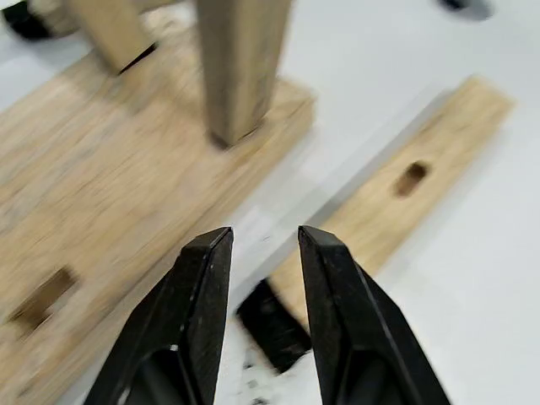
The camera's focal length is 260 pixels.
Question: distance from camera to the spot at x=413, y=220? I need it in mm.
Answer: approximately 137 mm

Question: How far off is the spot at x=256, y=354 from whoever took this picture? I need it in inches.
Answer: approximately 5.1 in

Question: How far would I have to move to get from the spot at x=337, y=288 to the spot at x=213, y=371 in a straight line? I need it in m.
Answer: approximately 0.042 m

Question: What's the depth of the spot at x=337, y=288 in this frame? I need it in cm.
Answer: approximately 6.3 cm

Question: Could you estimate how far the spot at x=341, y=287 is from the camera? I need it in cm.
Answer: approximately 6.4 cm

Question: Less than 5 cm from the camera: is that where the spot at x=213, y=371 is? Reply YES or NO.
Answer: NO

